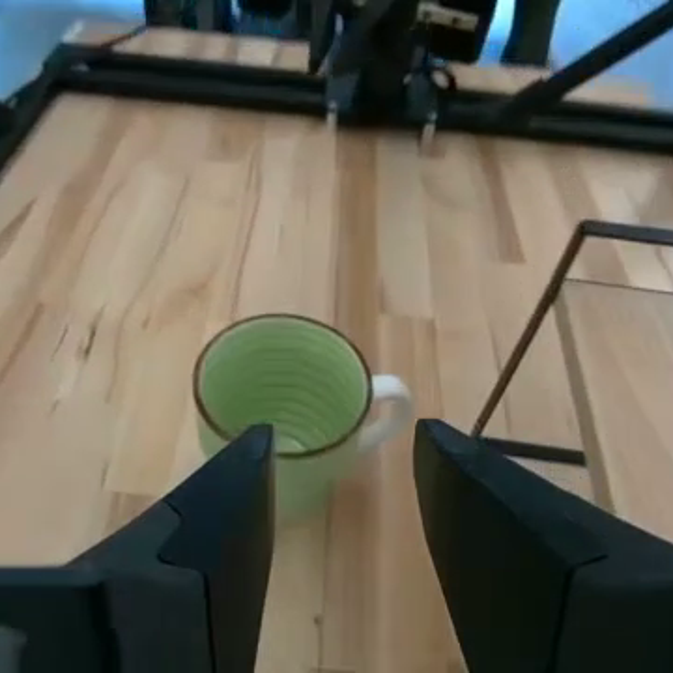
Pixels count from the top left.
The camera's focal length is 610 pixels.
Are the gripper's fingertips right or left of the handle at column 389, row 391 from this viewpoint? Left.
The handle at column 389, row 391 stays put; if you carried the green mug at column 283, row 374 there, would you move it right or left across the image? Right.
